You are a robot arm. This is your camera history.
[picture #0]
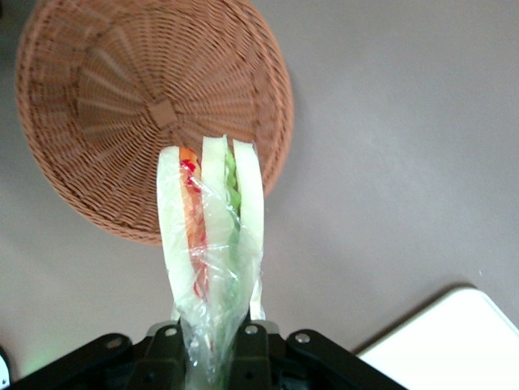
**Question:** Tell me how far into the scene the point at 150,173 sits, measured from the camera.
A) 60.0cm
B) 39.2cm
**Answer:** B

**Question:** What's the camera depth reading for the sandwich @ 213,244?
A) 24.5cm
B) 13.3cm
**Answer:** B

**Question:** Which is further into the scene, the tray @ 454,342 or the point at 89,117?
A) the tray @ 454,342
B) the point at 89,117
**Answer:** A

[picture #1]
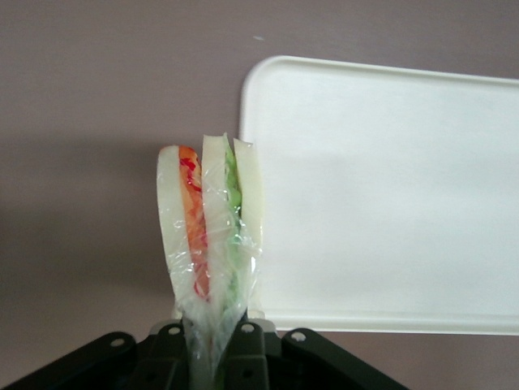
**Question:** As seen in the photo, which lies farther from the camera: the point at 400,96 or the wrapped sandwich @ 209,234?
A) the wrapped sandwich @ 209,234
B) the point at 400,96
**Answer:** B

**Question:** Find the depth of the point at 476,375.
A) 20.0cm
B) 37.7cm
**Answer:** B

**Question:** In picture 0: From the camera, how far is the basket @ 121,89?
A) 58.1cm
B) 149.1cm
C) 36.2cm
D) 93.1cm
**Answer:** C

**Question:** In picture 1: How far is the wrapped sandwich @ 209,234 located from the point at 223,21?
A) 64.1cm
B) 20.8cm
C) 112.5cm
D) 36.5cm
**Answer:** B

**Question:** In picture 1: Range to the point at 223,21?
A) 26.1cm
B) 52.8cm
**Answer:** A

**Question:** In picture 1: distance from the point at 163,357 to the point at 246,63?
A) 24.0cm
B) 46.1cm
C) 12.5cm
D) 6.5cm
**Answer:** A

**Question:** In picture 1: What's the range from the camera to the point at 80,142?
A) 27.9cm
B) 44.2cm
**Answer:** A

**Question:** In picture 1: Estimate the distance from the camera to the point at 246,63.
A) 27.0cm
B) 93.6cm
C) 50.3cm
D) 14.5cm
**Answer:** A

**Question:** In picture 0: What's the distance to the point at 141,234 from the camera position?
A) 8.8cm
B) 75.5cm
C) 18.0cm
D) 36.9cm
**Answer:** D

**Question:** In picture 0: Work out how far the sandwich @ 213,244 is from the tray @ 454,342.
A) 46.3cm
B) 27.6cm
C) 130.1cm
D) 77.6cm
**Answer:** A

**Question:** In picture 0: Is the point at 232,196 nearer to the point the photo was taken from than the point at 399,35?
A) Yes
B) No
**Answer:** A

